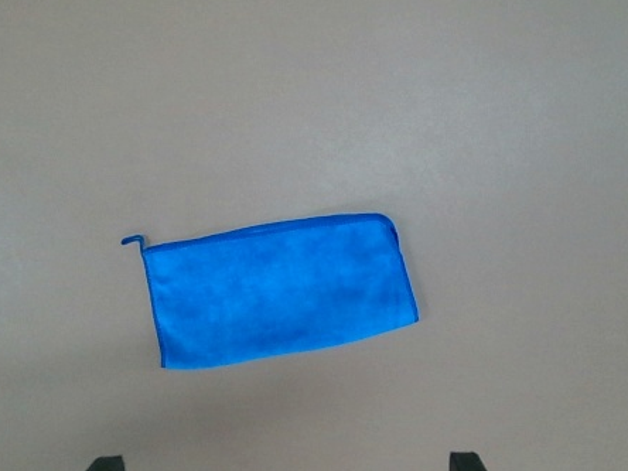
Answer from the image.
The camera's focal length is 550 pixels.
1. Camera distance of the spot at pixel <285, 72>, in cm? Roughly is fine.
Approximately 63 centimeters.
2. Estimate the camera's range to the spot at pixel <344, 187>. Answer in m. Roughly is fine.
Around 0.63 meters.
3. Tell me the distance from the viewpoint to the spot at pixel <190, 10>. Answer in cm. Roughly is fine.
63 centimeters or so.
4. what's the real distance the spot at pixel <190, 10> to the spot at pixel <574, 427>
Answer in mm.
That's roughly 655 millimeters.
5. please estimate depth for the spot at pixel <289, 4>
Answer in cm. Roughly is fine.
Its depth is about 63 centimeters.
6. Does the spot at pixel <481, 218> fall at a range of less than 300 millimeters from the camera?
No
